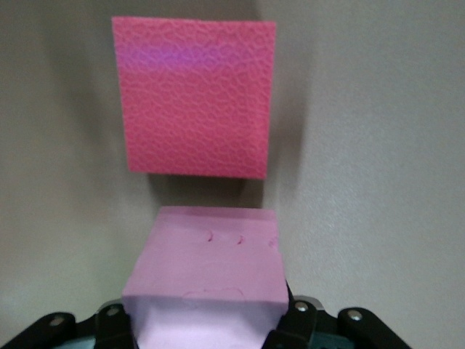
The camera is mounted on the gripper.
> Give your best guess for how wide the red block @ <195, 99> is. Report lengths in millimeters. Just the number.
58
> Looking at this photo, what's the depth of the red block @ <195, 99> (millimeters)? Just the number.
108
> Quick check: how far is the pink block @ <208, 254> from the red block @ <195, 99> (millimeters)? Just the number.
64
